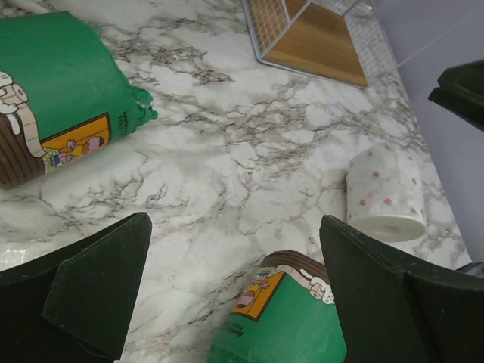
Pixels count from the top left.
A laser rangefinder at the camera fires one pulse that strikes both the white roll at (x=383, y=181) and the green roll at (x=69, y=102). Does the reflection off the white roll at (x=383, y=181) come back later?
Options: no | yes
yes
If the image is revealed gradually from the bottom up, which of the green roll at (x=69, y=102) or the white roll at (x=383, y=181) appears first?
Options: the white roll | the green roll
the white roll
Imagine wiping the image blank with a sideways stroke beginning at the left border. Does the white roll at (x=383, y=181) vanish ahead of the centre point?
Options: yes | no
no
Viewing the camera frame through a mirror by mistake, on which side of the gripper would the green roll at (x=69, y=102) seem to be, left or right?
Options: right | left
right
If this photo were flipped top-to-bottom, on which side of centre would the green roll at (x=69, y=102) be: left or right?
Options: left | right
left
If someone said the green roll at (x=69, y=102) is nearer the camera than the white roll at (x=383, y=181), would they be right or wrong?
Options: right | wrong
right
